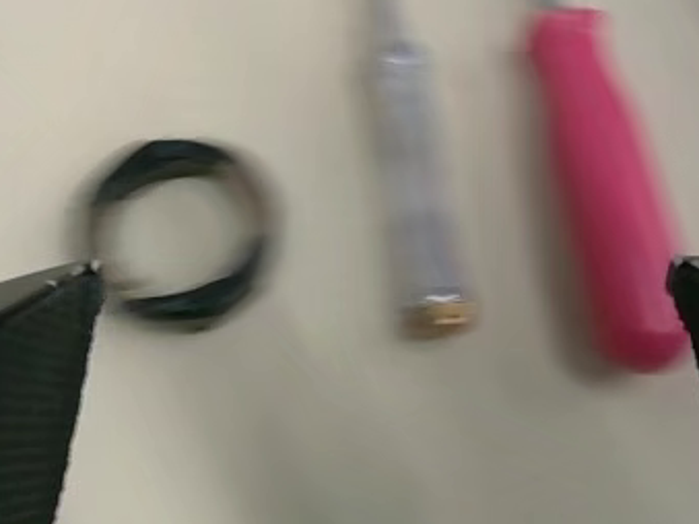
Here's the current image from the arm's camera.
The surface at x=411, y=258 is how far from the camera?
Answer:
around 17.8 cm
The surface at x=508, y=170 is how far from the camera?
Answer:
around 18.7 cm
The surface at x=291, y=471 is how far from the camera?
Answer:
around 16.4 cm
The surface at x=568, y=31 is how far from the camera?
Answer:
around 18.3 cm
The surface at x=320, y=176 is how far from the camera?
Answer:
around 18.5 cm
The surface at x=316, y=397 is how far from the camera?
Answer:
around 16.9 cm
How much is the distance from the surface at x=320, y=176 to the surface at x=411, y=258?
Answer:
around 2.8 cm
